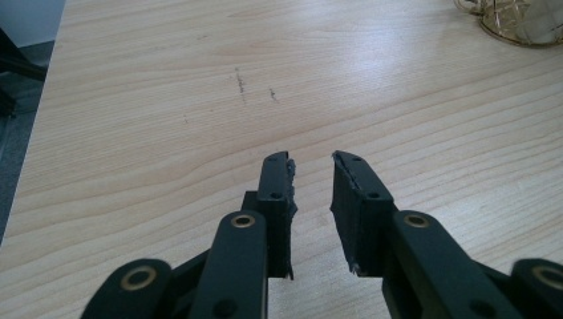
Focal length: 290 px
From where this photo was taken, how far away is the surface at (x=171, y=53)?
0.25 m, roughly.
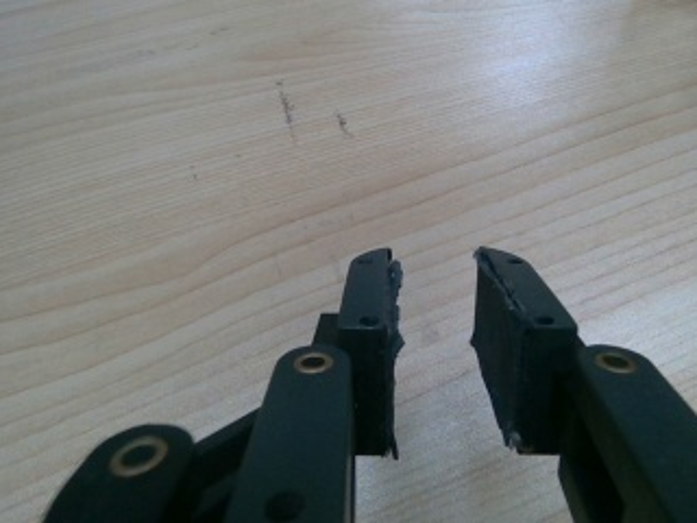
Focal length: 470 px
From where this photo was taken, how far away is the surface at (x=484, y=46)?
0.22 m, roughly.
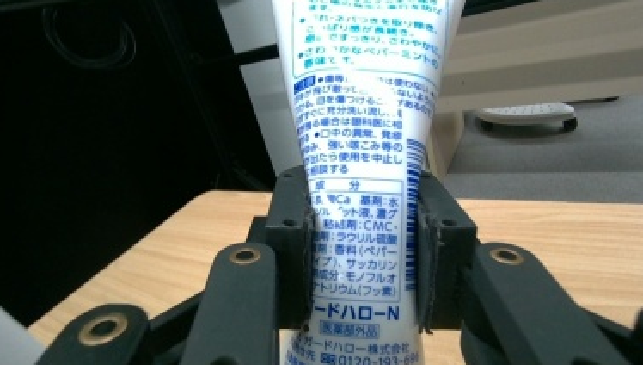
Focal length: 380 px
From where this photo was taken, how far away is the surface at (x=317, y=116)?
0.08 m, roughly.
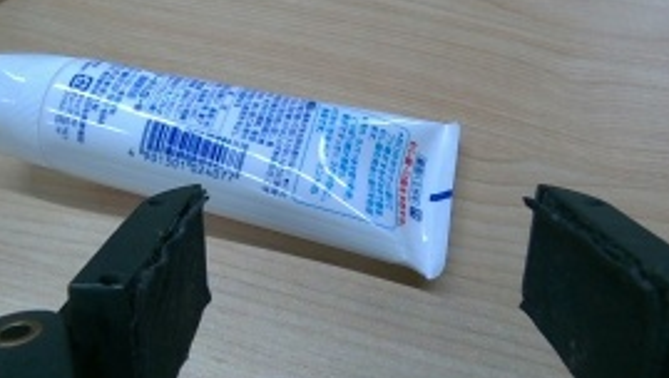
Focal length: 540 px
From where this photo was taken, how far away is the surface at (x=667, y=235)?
0.17 m, roughly.
